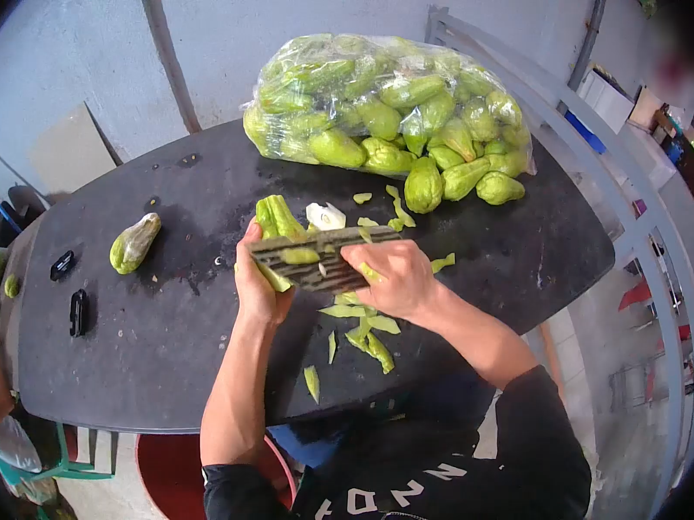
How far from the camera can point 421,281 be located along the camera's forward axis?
0.932 ft

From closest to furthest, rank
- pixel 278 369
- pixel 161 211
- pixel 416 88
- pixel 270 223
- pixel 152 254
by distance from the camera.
pixel 270 223
pixel 278 369
pixel 416 88
pixel 152 254
pixel 161 211

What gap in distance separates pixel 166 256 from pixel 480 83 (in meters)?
0.71

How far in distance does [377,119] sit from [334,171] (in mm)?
145

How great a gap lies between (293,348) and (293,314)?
0.05 m

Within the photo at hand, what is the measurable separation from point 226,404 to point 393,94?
530 millimetres

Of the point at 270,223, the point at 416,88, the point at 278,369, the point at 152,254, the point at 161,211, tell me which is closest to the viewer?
the point at 270,223

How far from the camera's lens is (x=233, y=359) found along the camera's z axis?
27.1 cm

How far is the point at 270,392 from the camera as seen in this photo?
13.34 inches

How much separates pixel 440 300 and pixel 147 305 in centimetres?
48.4

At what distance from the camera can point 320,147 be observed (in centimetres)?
45.5

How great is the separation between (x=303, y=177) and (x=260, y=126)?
14.4cm

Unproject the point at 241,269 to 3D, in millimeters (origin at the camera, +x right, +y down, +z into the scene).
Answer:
(-106, 9, 253)

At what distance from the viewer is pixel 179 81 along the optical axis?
864 millimetres

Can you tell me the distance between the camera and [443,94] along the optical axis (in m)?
0.42

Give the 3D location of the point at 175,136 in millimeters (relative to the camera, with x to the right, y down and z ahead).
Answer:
(-870, -633, 1041)

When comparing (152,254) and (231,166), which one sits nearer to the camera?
(152,254)

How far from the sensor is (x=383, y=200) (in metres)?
0.51

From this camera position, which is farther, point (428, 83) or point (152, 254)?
point (152, 254)

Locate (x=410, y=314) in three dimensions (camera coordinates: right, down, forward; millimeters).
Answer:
(73, 63, 297)

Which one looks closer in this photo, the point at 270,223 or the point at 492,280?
the point at 270,223

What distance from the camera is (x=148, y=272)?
1.366ft

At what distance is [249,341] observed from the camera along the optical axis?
27.8 centimetres
